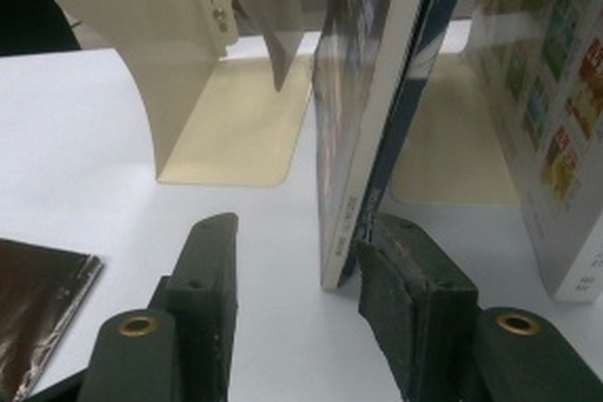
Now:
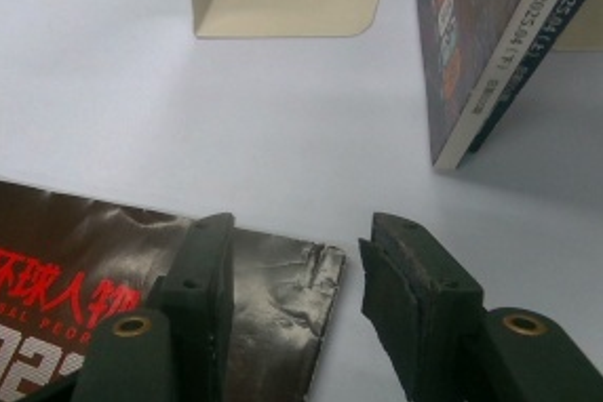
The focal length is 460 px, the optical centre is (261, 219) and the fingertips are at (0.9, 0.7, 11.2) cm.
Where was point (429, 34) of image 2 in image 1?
[321, 191]
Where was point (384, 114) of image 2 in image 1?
[289, 247]
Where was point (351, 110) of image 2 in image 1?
[267, 243]
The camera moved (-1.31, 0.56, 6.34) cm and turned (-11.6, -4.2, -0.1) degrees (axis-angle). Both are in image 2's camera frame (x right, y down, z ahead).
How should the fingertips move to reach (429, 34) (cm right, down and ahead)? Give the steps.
Same point in image 1: (321, 191)
Lens distortion: small
With the camera's turn undone = (321, 191) rotated by (11.6, 4.2, 0.1) degrees = (359, 94)
Parallax in x = 359 - 429 = -70 px
Pixels from centre = 359 - 261 = 98 px
Depth = (focal length * move right - pixels from centre * move ahead) / parallax = (460 * (-1.31) - 98 * 6.34) / (-70) = (-602.6 - 621.32) / (-70) = -1223.92 / (-70) = 17.5 cm
Right of the camera = (x - centre x) * depth / focal length = (429 - 261) * 17.5 / 460 = 6.4 cm
Down from the camera = (y - centre y) * depth / focal length = (34 - 219) * 17.5 / 460 = -7.0 cm
From the fingertips = (right, down, depth) - fingertips = (6.4, -7.0, 17.5) - (0.9, 0.7, 11.2) = (5.5, -7.7, 6.3) cm
Between the fingers? no
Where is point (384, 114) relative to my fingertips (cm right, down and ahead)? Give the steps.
Same point in image 1: (289, 247)
Lens distortion: small
With the camera's turn undone = (289, 247) rotated by (11.6, 4.2, 0.1) degrees = (324, 153)
Parallax in x = 324 - 384 = -60 px
Pixels from centre = 324 - 261 = 63 px
Depth = (focal length * move right - pixels from centre * move ahead) / parallax = (460 * (-1.31) - 63 * 6.34) / (-60) = (-602.6 - 399.42) / (-60) = -1002.02 / (-60) = 16.7 cm
Right of the camera = (x - centre x) * depth / focal length = (384 - 261) * 16.7 / 460 = 4.5 cm
Down from the camera = (y - centre y) * depth / focal length = (114 - 219) * 16.7 / 460 = -3.8 cm
From the fingertips = (right, down, depth) - fingertips = (4.5, -3.8, 16.7) - (0.9, 0.7, 11.2) = (3.6, -4.5, 5.5) cm
Between the fingers? no
